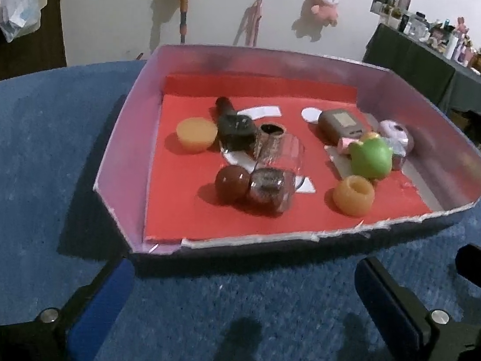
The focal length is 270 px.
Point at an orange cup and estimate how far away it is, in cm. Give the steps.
Location: (196, 134)
Endpoints: (176, 135), (216, 135)
Apparent span = 216 - 176 = 40 px
Physical span ≈ 3.6 cm
Distance from the camera = focal length * physical span / apparent span = 270 * 3.6 / 40 = 24.3 cm
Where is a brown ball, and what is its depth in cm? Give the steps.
Location: (232, 185)
Endpoints: (228, 204), (235, 165)
Apparent span = sqrt((235 - 228)^2 + (204 - 165)^2) = 40 px
Physical span ≈ 2.8 cm
Distance from the camera = focal length * physical span / apparent span = 270 * 2.8 / 40 = 18.9 cm
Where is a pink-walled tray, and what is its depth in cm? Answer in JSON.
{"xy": [123, 148], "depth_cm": 15.4}
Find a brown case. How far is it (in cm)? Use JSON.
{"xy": [341, 126], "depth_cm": 27.1}
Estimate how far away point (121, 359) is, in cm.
11.3
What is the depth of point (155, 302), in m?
0.141
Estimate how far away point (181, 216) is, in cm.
18.4
